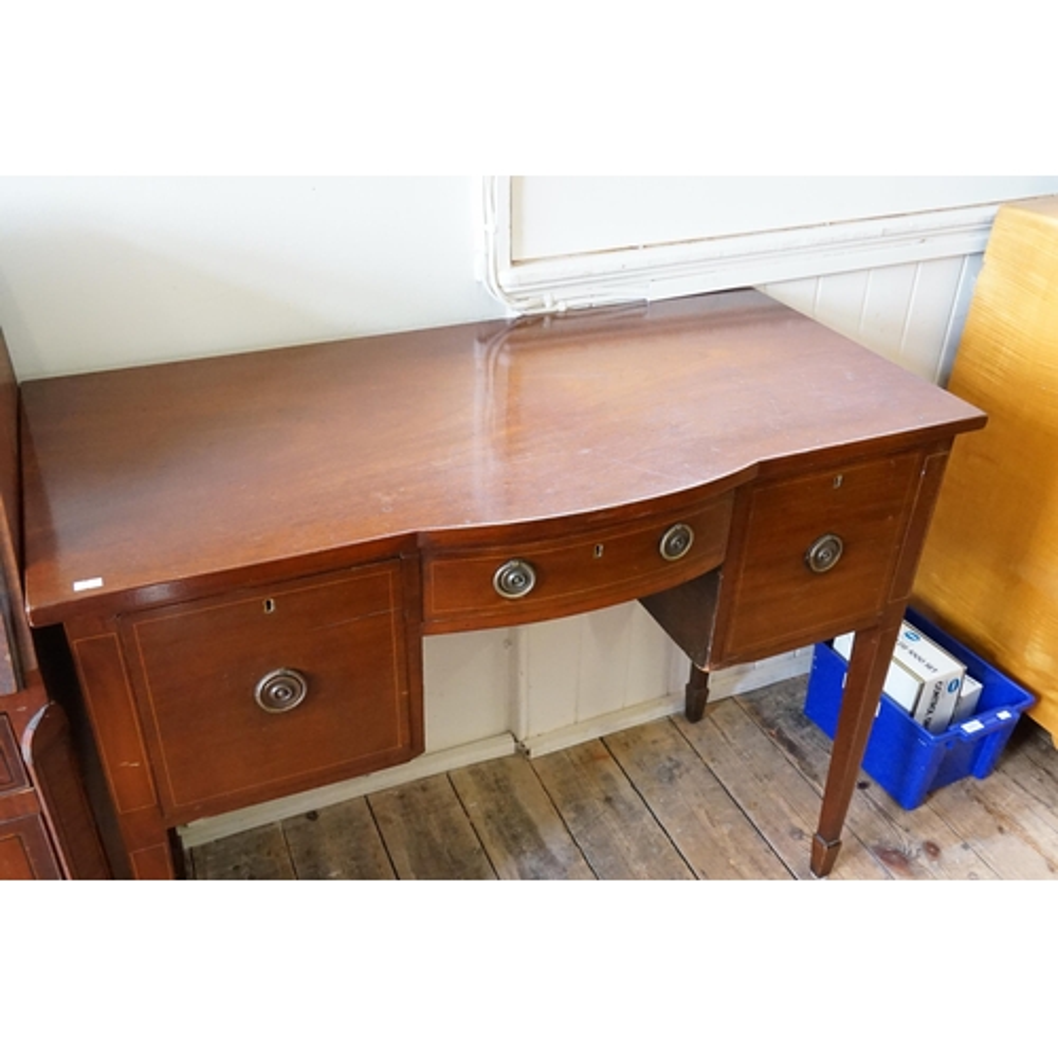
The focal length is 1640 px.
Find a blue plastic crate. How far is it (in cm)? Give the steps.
Position in the image: (908, 739)
Edges: (805, 709), (1012, 733)
Size in pixels = sqrt((1012 - 805)**2 + (733 - 709)**2) = 208 px
Actual size ~ 35.0 cm
Distance from the camera = focal length * actual size / size in pixels = 1640 * 35.0 / 208 = 276.0 cm
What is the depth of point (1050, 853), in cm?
268.9
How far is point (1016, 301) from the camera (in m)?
2.634
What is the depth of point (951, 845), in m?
2.708
